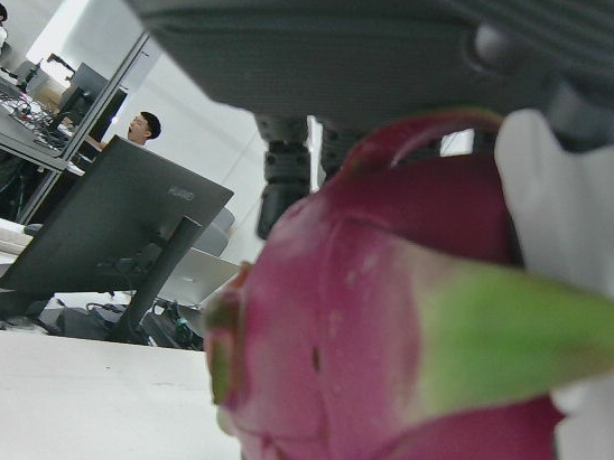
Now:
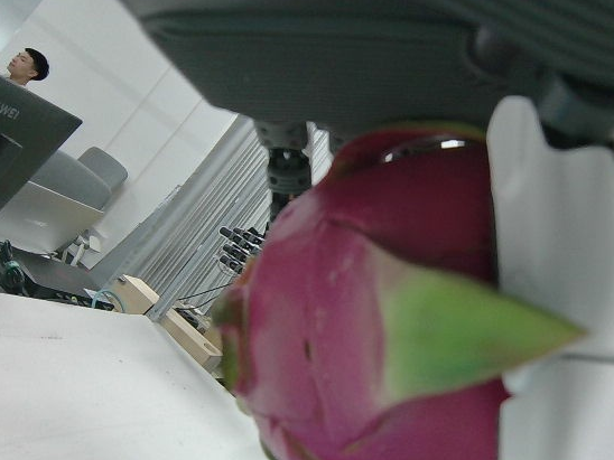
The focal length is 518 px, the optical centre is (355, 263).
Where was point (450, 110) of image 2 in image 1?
moved
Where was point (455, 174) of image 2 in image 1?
moved
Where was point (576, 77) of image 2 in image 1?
on the gripper
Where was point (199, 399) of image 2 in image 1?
hidden
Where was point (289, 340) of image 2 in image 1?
moved
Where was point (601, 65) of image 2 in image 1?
on the gripper
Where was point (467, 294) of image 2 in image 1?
moved
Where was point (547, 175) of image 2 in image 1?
moved
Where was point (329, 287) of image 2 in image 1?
moved
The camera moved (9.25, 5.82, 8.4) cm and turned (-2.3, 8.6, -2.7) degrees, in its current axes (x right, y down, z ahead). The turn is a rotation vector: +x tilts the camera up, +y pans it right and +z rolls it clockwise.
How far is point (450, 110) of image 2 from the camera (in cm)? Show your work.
Same point in image 1: it moved, so can't triangulate
Depth by eye ≈ 9.1 cm
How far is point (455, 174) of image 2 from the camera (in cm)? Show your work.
Same point in image 1: it moved, so can't triangulate
Depth by eye ≈ 8.7 cm
